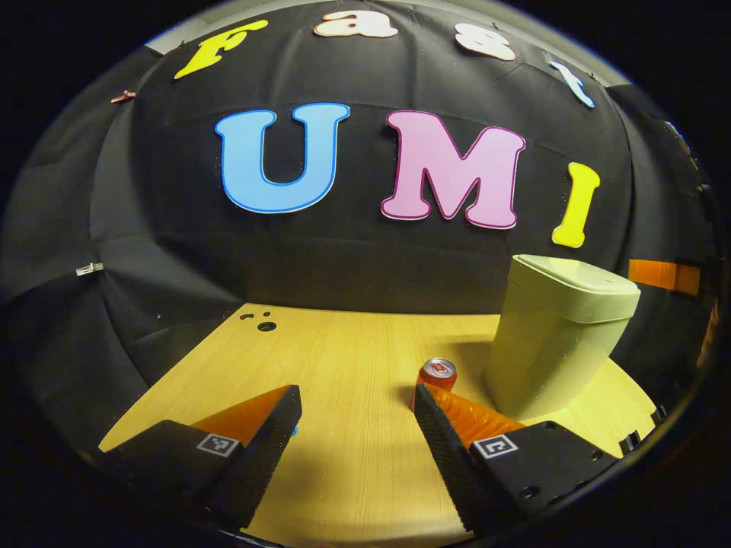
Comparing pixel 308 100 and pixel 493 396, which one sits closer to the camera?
pixel 493 396

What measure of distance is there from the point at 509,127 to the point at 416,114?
0.25 m

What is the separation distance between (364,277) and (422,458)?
0.50 meters

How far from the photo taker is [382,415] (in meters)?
0.34

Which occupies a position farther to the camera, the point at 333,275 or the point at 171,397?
the point at 333,275

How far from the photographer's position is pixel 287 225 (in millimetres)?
575

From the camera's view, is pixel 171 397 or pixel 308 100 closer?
pixel 171 397

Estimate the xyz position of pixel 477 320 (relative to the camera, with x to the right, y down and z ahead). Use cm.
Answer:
(35.1, 16.3, 69.6)

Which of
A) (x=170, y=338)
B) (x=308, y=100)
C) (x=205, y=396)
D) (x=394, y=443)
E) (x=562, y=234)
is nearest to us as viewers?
(x=394, y=443)

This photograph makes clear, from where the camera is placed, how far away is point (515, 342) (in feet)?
1.07

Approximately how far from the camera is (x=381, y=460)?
0.820 feet

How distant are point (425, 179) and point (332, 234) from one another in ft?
0.88

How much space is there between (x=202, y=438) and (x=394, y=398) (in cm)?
39.6

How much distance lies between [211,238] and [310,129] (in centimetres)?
42.6

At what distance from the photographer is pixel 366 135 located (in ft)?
1.56

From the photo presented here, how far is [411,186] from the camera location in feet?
1.72

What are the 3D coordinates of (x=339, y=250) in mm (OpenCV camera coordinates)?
(-64, -69, 605)

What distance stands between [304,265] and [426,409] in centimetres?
56.2

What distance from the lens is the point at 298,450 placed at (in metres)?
0.26

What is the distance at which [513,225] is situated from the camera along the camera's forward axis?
1.769 ft

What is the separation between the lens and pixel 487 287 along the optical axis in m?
0.62

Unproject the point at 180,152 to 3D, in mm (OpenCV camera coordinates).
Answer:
(-515, -400, 458)

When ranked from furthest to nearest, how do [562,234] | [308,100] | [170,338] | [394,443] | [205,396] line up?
[170,338], [562,234], [308,100], [205,396], [394,443]
